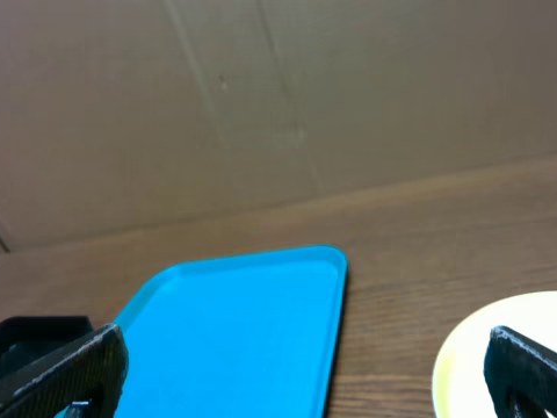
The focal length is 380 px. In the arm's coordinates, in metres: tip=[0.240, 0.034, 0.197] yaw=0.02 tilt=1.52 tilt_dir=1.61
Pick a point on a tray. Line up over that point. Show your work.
Tray: at (229, 323)
Going straight down, the gripper lands: below the picture
Error right in the picture ≈ -0.154 m
Error up in the picture ≈ 0.253 m
Picture right, in the arm's axes = (cos(yaw), sin(yaw)) = (cos(0.02), sin(0.02)) = (1.000, 0.020)
Picture up, in the arm's axes = (-sin(yaw), cos(yaw)) = (-0.020, 1.000)
Move = error right · picture right + error up · picture up = -0.154 · (1.000, 0.020) + 0.253 · (-0.020, 1.000) = (-0.159, 0.250) m
Target = tip + move = (0.240, 0.034) + (-0.159, 0.250) = (0.081, 0.284) m
Distance to move = √((-0.159)² + 0.250²) = 0.296 m
Lined up before the move (within 0.02 m)? 0.296 ≥ 0.02, so no
